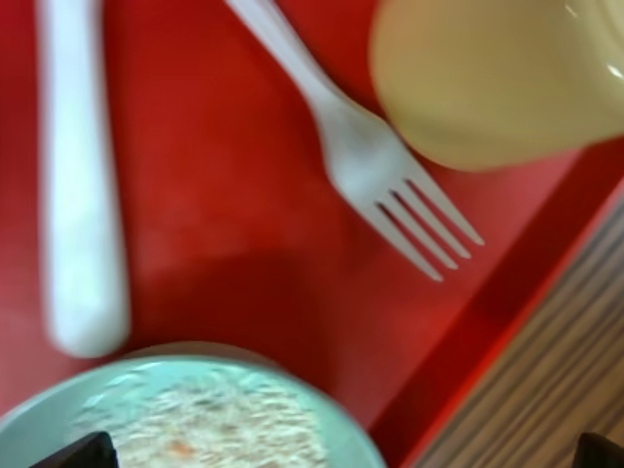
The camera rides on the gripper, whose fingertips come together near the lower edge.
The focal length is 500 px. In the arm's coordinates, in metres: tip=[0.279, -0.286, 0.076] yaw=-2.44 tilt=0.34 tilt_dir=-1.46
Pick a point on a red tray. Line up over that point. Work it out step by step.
Red tray: pixel (267, 276)
Going straight down, the gripper lands at: (301, 334)
Gap right in the image ≈ -0.012 m
Gap up in the image ≈ 0.020 m
Image right, in the arm's axes = (cos(yaw), sin(yaw)) = (cos(-2.44), sin(-2.44)) = (-0.764, -0.645)
Image up, in the arm's axes = (-sin(yaw), cos(yaw)) = (0.645, -0.764)
Move = gap right × image right + gap up × image up = -0.012 × (-0.764, -0.645) + 0.020 × (0.645, -0.764) = (0.022, -0.008) m
New position = tip + move = (0.279, -0.286) + (0.022, -0.008) = (0.301, -0.294) m
Length of the move = √(0.022² + (-0.008)²) = 0.023 m
Lined up to begin with (within 0.02 m)? 0.023 ≥ 0.02, so no
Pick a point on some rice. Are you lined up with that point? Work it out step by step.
Rice: pixel (222, 457)
Going straight down, the gripper lands at: (301, 334)
Gap right in the image ≈ -0.028 m
Gap up in the image ≈ -0.039 m
Image right, in the arm's axes = (cos(yaw), sin(yaw)) = (cos(-2.44), sin(-2.44)) = (-0.764, -0.645)
Image up, in the arm's axes = (-sin(yaw), cos(yaw)) = (0.645, -0.764)
Move = gap right × image right + gap up × image up = -0.028 × (-0.764, -0.645) + (-0.039) × (0.645, -0.764) = (-0.004, 0.048) m
New position = tip + move = (0.279, -0.286) + (-0.004, 0.048) = (0.275, -0.238) m
Length of the move = √((-0.004)² + 0.048²) = 0.048 m
Lined up (within 0.02 m)? 0.048 ≥ 0.02, so no
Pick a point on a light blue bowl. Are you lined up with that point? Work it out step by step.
Light blue bowl: pixel (27, 434)
Going straight down, the gripper lands at: (301, 334)
Gap right in the image ≈ -0.080 m
Gap up in the image ≈ -0.019 m
Image right, in the arm's axes = (cos(yaw), sin(yaw)) = (cos(-2.44), sin(-2.44)) = (-0.764, -0.645)
Image up, in the arm's axes = (-sin(yaw), cos(yaw)) = (0.645, -0.764)
Move = gap right × image right + gap up × image up = -0.080 × (-0.764, -0.645) + (-0.019) × (0.645, -0.764) = (0.049, 0.066) m
New position = tip + move = (0.279, -0.286) + (0.049, 0.066) = (0.328, -0.220) m
Length of the move = √(0.049² + 0.066²) = 0.082 m
Lined up (within 0.02 m)? 0.082 ≥ 0.02, so no
